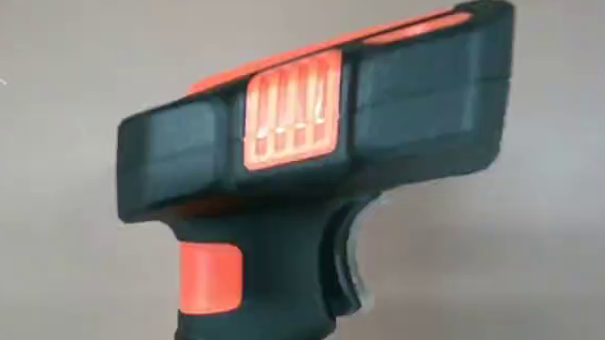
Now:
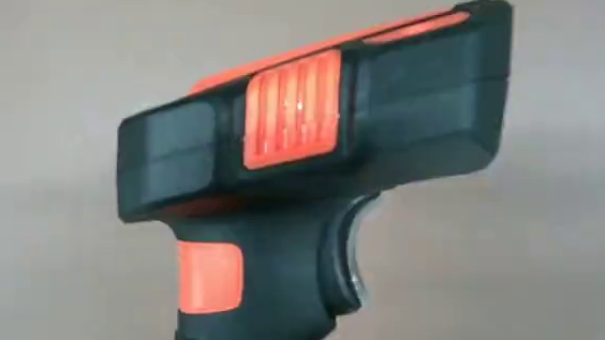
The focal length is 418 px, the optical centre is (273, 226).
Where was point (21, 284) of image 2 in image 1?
[139, 301]
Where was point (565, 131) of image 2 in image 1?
out of view
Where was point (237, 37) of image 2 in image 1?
hidden
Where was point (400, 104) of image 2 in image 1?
moved
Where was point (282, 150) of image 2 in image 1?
moved
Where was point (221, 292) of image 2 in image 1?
moved
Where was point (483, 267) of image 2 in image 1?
out of view
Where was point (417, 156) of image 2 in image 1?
on the gripper
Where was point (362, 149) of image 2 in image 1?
moved
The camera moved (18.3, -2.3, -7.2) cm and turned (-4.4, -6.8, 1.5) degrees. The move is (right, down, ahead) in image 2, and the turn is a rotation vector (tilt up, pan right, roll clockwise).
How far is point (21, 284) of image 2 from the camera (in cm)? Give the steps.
Same point in image 1: (139, 301)
Lens distortion: small
With the camera's turn undone = (139, 301) rotated by (4.4, 6.8, -1.5) degrees = (195, 269)
Shift in x = 195 − 21 = 174 px
Pixels from centre = 195 − 273 = -78 px
Depth = (focal length × move right − pixels from centre × move ahead) / shift = (418 × 18.3 − (-78) × (-7.2)) / 174 = (7649.4 − 561.6) / 174 = 7087.8 / 174 = 40.7 cm
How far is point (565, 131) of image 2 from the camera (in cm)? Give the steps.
Same point in image 1: out of view, so can't triangulate
Depth ≈ 30.2 cm
